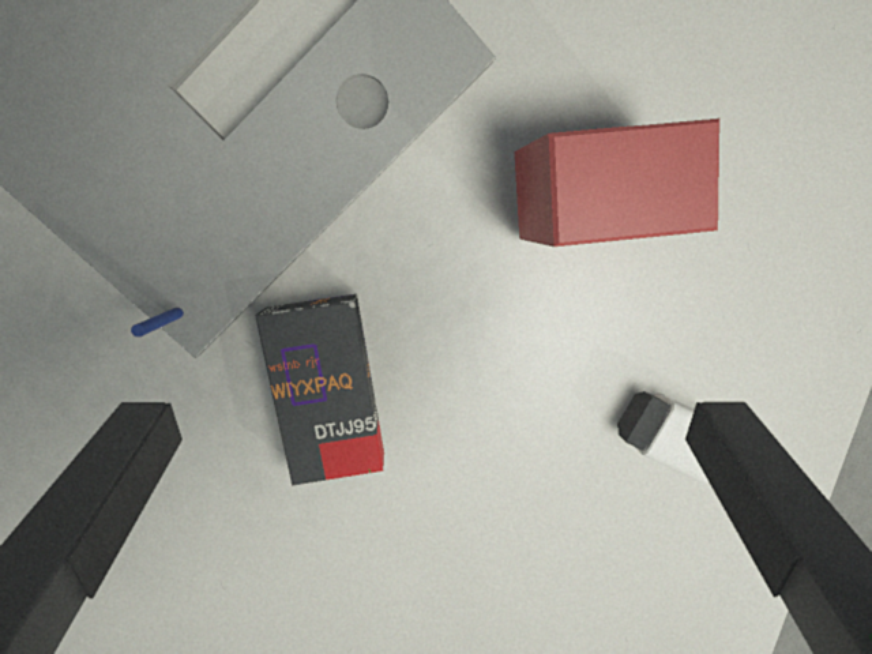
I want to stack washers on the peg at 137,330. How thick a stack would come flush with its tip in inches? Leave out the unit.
1.3
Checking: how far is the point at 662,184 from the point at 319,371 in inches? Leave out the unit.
5.3
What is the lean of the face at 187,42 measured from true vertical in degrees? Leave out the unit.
90
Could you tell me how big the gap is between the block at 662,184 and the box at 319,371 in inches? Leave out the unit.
2.7
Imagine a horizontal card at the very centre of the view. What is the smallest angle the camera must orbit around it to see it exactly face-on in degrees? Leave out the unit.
12
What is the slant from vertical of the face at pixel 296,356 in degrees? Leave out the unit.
90
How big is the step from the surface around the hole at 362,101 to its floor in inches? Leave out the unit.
0.2
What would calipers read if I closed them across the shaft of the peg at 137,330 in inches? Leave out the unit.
0.2
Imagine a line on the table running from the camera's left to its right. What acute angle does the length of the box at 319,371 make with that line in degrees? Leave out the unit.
82
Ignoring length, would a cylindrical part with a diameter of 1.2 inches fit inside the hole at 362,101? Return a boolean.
False
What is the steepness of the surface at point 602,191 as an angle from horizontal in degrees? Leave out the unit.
0
